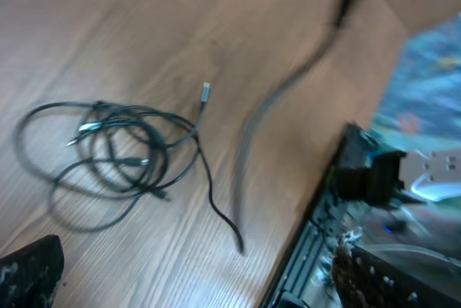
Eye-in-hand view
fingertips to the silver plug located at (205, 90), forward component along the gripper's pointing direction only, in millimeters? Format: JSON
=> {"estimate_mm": 399}
